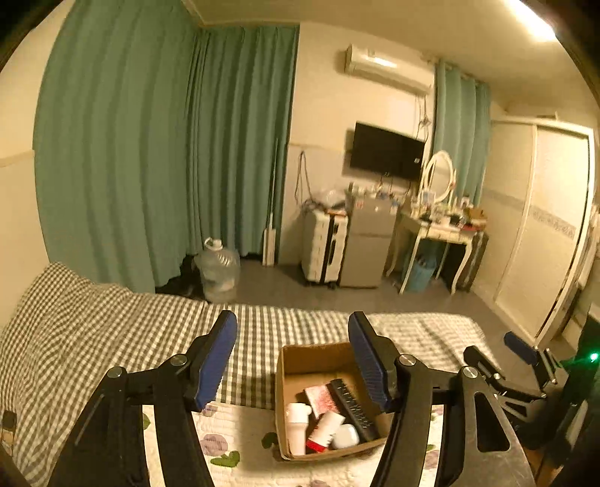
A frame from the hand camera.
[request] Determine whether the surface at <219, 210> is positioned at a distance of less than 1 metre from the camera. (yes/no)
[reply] no
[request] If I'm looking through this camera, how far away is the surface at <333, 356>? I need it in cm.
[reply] 39.5 centimetres
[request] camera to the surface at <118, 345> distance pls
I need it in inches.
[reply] 13.7 inches
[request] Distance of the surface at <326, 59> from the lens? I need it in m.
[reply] 1.483 metres
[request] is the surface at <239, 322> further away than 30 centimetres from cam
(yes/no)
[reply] yes
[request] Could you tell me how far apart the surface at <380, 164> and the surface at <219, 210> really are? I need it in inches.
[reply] 60.2 inches
